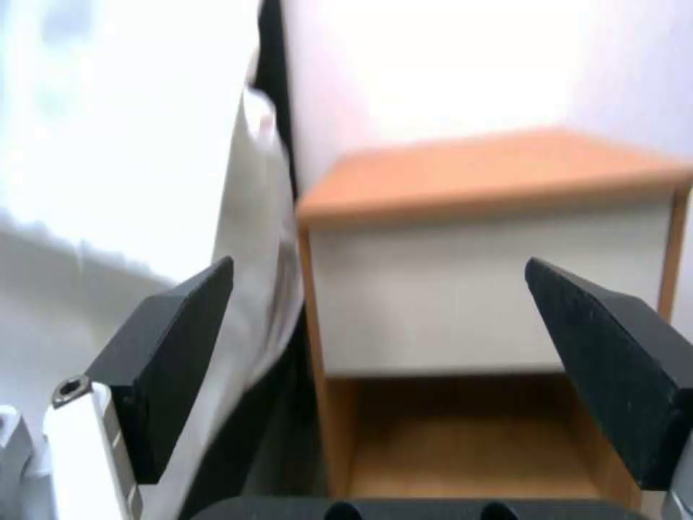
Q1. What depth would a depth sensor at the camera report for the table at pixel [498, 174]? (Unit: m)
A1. 0.377

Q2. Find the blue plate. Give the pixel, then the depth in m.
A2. no blue plate visible

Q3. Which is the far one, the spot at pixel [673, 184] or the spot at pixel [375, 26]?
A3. spot at pixel [375, 26]

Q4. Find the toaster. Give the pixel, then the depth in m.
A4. not in this picture

